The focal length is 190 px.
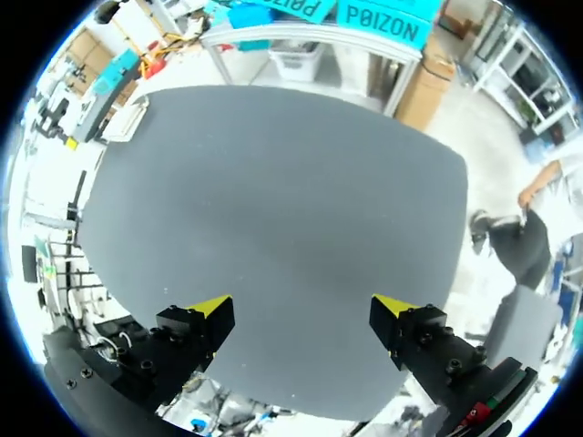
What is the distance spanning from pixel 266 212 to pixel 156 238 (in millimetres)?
275

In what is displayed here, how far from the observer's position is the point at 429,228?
0.315 meters

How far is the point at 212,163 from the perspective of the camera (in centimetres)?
36.2

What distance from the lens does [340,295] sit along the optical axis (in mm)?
311

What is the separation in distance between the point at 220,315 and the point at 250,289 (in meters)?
0.241

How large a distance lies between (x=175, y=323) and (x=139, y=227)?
0.460 metres

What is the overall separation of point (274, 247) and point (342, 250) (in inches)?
4.61

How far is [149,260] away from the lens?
34.5cm

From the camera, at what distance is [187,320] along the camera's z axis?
0.223 ft

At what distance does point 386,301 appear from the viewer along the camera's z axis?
0.097 meters

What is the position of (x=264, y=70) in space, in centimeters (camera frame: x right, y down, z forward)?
(-29.6, -124.8, 115.0)

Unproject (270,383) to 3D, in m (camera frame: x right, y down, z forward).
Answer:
(-0.064, 0.318, 0.292)

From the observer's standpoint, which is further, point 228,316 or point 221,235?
point 221,235

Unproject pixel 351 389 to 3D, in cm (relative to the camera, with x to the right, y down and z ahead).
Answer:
(10.0, 33.0, 27.9)

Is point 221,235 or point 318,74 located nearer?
point 221,235

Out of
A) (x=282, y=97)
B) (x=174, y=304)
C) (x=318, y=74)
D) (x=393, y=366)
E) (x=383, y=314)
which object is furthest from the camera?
(x=318, y=74)

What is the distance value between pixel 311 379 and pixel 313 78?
1578 mm

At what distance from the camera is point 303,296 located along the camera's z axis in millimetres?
315

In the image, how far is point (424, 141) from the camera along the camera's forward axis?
0.340m

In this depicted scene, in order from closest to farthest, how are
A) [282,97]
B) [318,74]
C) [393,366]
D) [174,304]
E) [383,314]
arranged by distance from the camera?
[383,314] → [393,366] → [174,304] → [282,97] → [318,74]

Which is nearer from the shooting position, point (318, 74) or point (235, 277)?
point (235, 277)

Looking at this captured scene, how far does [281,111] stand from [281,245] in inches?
11.31

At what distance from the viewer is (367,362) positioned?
287mm
